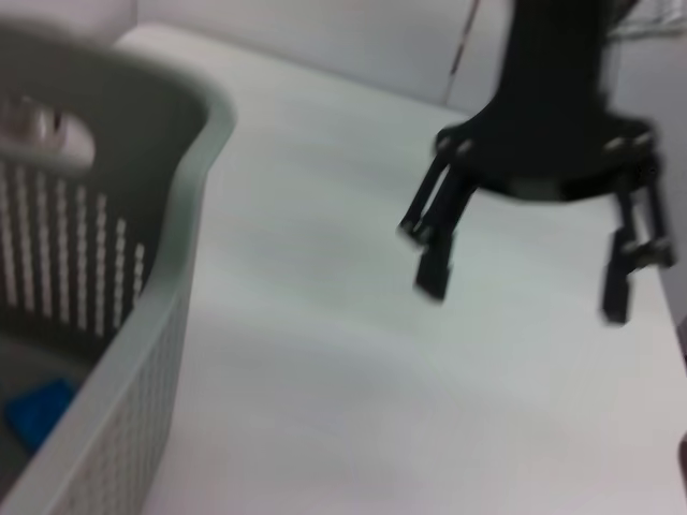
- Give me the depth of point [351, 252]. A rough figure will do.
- 500 millimeters
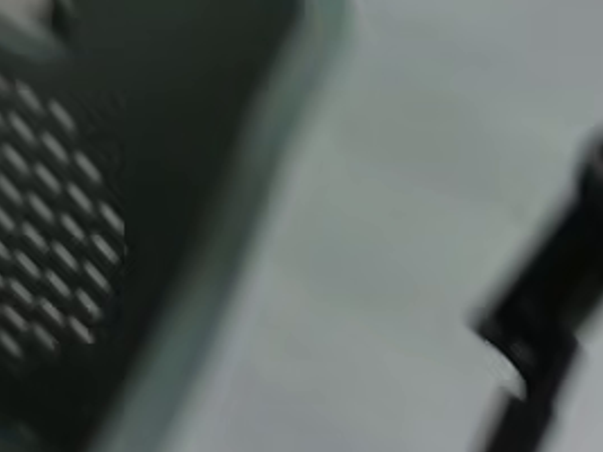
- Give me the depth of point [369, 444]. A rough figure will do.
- 452 millimeters
